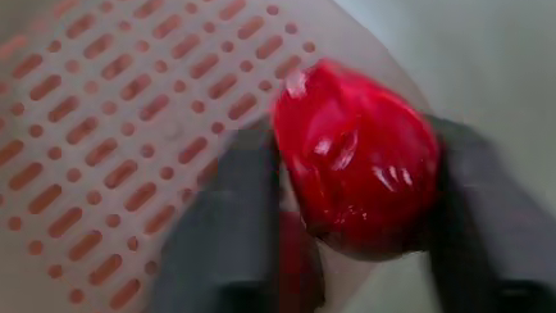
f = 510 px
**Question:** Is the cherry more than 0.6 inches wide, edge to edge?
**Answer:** yes

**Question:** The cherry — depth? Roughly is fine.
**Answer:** 3 inches

